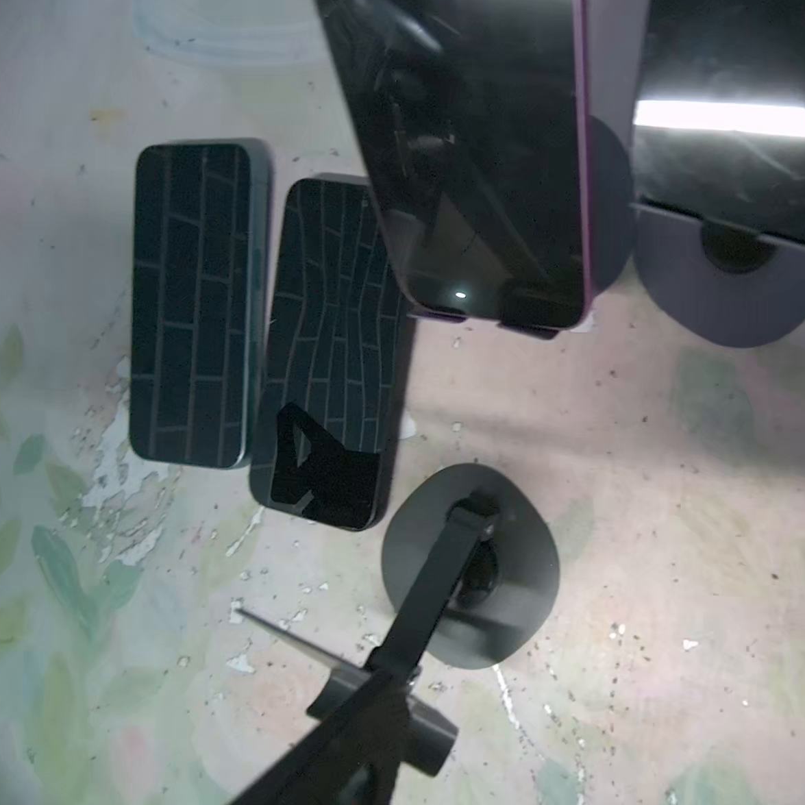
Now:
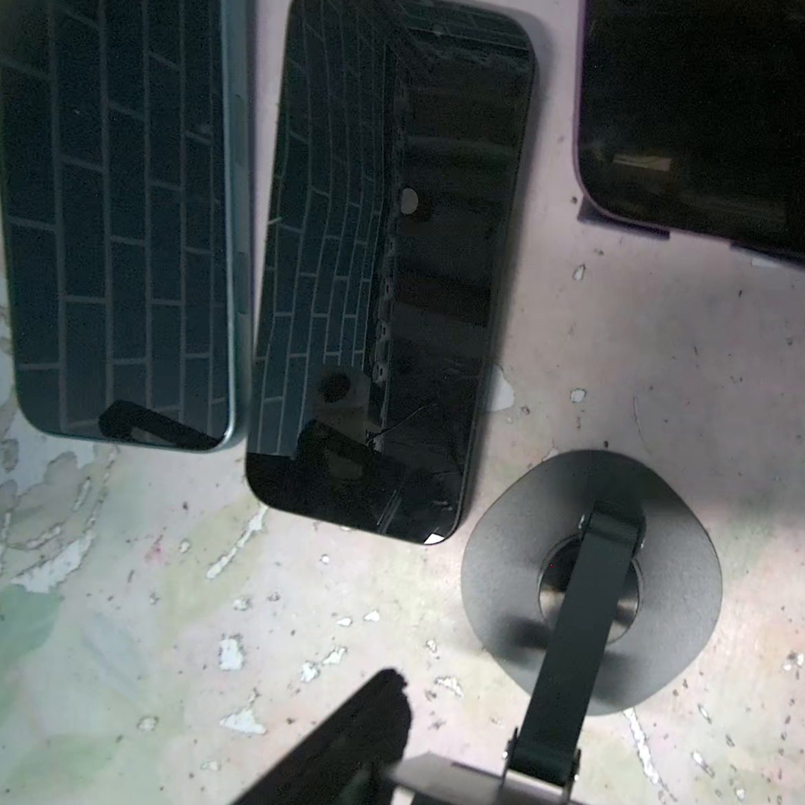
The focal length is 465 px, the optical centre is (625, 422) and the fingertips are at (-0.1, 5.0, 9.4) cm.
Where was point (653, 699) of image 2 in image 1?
[513, 658]
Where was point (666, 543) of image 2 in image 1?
[516, 533]
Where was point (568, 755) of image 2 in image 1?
[408, 667]
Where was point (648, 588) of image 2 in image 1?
[505, 567]
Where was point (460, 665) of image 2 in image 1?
[379, 625]
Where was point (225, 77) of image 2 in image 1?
[250, 239]
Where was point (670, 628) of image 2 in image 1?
[523, 600]
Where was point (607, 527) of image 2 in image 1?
[464, 518]
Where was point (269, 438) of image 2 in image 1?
[263, 458]
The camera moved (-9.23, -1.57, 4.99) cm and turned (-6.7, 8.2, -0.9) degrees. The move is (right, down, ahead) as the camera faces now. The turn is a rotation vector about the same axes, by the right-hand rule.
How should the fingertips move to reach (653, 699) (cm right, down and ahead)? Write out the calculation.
Same point in image 1: (513, 658)
Lens distortion: small
With the camera's turn undone = (513, 658) rotated by (6.7, -8.2, 0.9) degrees = (444, 600)
Parallax in x = 444 - 653 = -209 px
Pixels from centre = 444 - 625 = -181 px
Depth = (focal length × move right - pixels from centre × move ahead) / parallax = (465 × (-9.23) - (-181) × 4.99) / (-209) = (-4291.95 - (-903.19)) / (-209) = -3388.76 / (-209) = 16.2 cm
Right of the camera ≈ 1.0 cm
Down from the camera ≈ 9.0 cm
Offset = (right, down, depth) - fingertips = (1.0, 9.0, 16.2) - (-0.1, 5.0, 9.4) = (1.1, 4.0, 6.8) cm
Between the fingers? no
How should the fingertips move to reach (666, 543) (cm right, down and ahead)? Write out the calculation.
Same point in image 1: (516, 533)
Lens distortion: small
With the camera's turn undone = (516, 533) rotated by (6.7, -8.2, 0.9) degrees = (445, 478)
Parallax in x = 445 - 666 = -221 px
Pixels from centre = 445 - 625 = -180 px
Depth = (focal length × move right - pixels from centre × move ahead) / parallax = (465 × (-9.23) - (-180) × 4.99) / (-221) = (-4291.95 - (-898.2)) / (-221) = -3393.75 / (-221) = 15.4 cm
Right of the camera ≈ 1.3 cm
Down from the camera ≈ 3.7 cm
Offset = (right, down, depth) - fingertips = (1.3, 3.7, 15.4) - (-0.1, 5.0, 9.4) = (1.4, -1.3, 6.0) cm
Between the fingers? no
